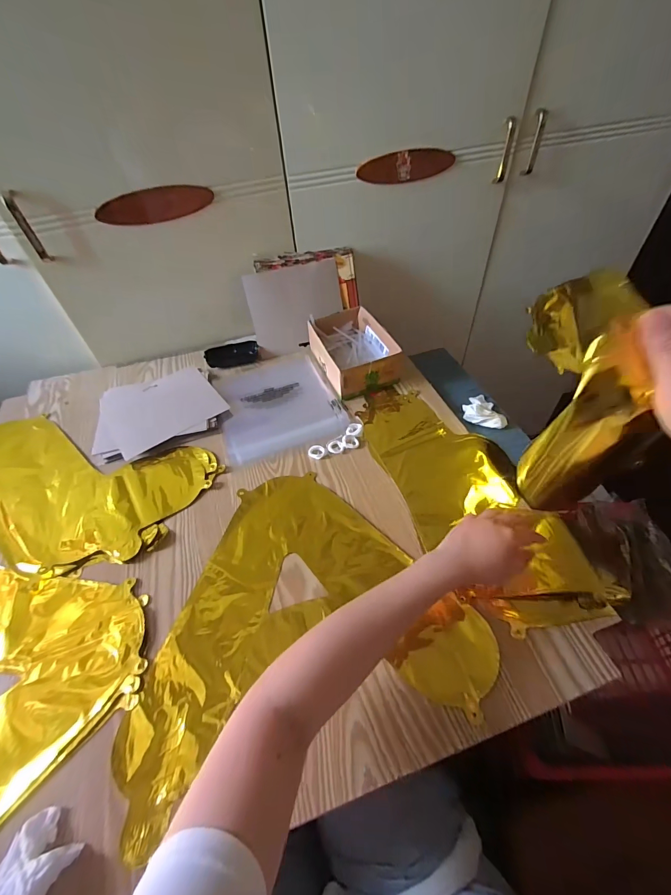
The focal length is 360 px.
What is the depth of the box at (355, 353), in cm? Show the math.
Endpoints: (342, 310), (371, 390)
Real size ≈ 16.9 cm
Size in the image = sqrt((371 - 342)^2 + (390 - 310)^2) = 85 px
Depth = focal length * real size / size in the image = 360 * 16.9 / 85 = 71.6 cm
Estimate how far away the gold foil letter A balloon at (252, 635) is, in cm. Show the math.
Endpoints: (115, 784), (482, 615)
Real size ≈ 50.1 cm
Size in the image = sqrt((482 - 115)^2 + (784 - 615)^2) = 404 px
Depth = focal length * real size / size in the image = 360 * 50.1 / 404 = 44.6 cm
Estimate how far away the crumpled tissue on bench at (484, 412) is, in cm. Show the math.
Endpoints: (462, 418), (507, 418)
Real size ≈ 7.8 cm
Size in the image = 507 - 462 = 45 px
Depth = focal length * real size / size in the image = 360 * 7.8 / 45 = 62.4 cm
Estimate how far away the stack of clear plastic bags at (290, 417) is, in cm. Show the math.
Endpoints: (225, 450), (352, 418)
Real size ≈ 24.4 cm
Size in the image = sqrt((352 - 225)^2 + (450 - 418)^2) = 131 px
Depth = focal length * real size / size in the image = 360 * 24.4 / 131 = 67.1 cm
